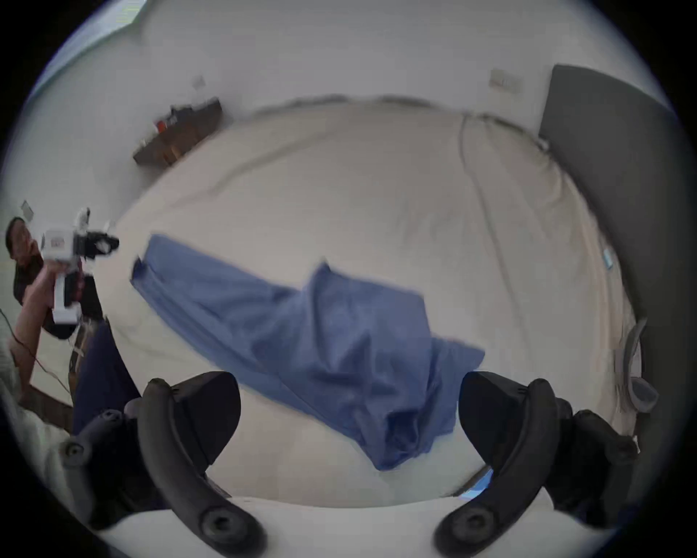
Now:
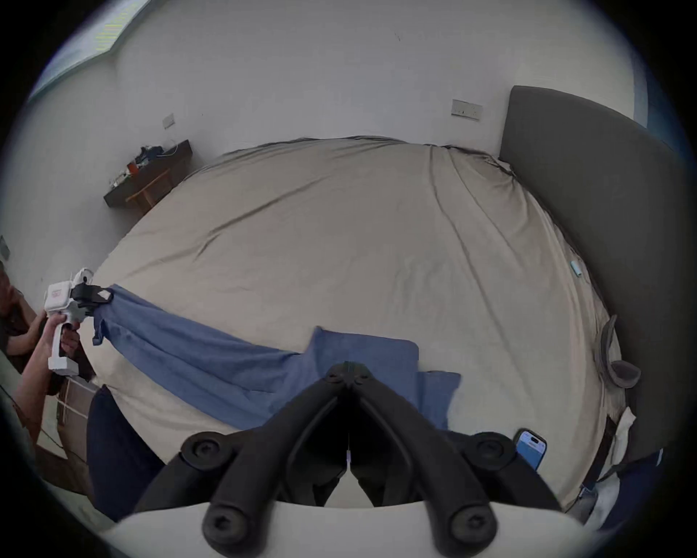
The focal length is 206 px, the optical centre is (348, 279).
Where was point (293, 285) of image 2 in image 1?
[293, 222]
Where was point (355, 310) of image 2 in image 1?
[350, 249]
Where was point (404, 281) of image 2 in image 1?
[410, 227]
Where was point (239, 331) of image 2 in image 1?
[233, 263]
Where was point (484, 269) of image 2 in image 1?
[504, 231]
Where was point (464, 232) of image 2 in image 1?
[487, 192]
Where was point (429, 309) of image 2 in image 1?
[433, 259]
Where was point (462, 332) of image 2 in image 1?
[468, 292]
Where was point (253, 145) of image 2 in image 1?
[283, 102]
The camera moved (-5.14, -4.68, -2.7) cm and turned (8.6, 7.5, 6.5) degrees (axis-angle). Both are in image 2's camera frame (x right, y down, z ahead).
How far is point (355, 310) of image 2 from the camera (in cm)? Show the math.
Same point in image 1: (350, 249)
Lens distortion: small
With the camera's turn undone = (350, 249) rotated by (-8.6, -7.5, -6.5) degrees = (321, 281)
Parallax in x = 321 − 355 = -34 px
Pixels from centre = 321 − 348 = -27 px
Depth = (focal length × move right − pixels from centre × move ahead) / parallax = (206 × (-5.14) − (-27) × (-2.7)) / (-34) = (-1058.84 − 72.9) / (-34) = -1131.74 / (-34) = 33.3 cm
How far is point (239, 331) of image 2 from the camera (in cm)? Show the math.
Same point in image 1: (233, 263)
Lens distortion: too large to triangulate
Depth ≈ 32.3 cm
